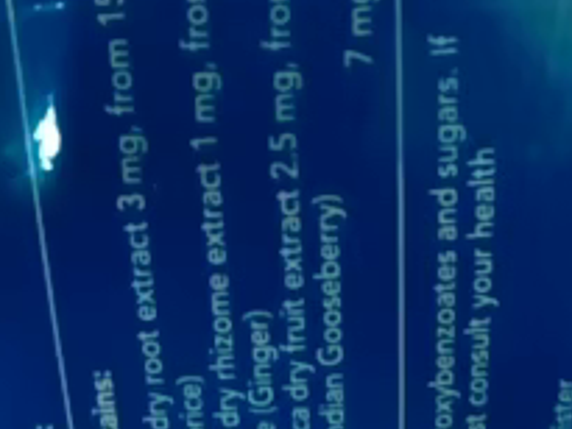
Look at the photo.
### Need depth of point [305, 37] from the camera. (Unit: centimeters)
5.4 centimeters.

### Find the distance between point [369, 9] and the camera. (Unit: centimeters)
Close to 5.4 centimeters.

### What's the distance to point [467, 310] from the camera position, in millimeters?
Its depth is about 64 millimeters.

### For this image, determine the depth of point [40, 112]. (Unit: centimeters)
It's roughly 5.5 centimeters from the lens.

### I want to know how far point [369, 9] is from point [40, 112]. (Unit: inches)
Somewhere around 0.8 inches.

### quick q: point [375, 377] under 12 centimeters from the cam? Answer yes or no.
yes

